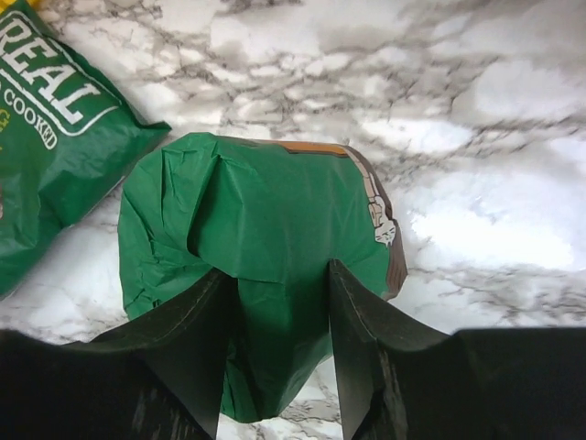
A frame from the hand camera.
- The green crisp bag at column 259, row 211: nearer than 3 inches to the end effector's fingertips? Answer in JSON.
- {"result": true}
